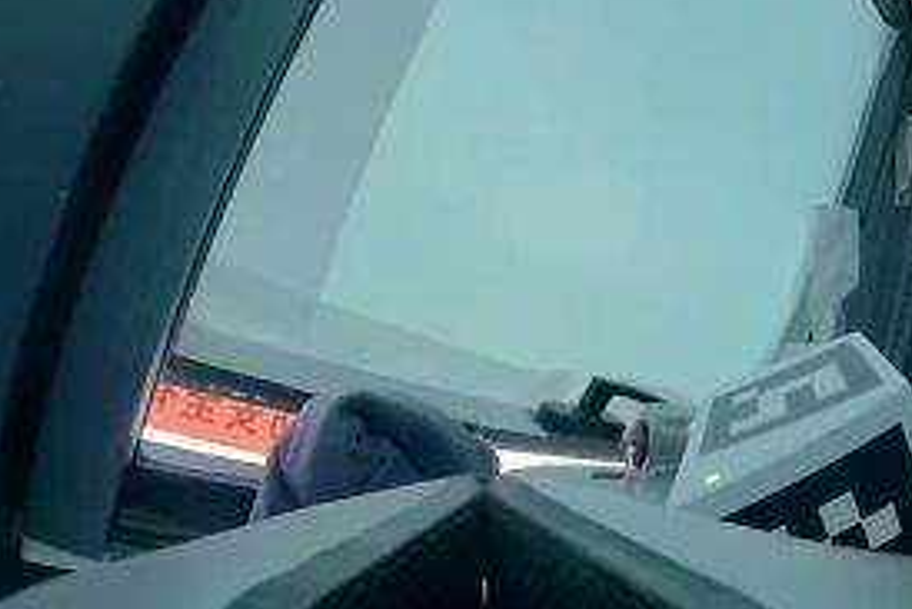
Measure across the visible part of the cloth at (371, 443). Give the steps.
Actual size ~ 7.6 cm
Edges: (267, 463), (467, 425)
Apparent size = sqrt((467 - 267)**2 + (463 - 425)**2) = 204 px
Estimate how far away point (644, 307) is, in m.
0.530
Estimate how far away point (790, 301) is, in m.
0.683
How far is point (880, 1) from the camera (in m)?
0.638
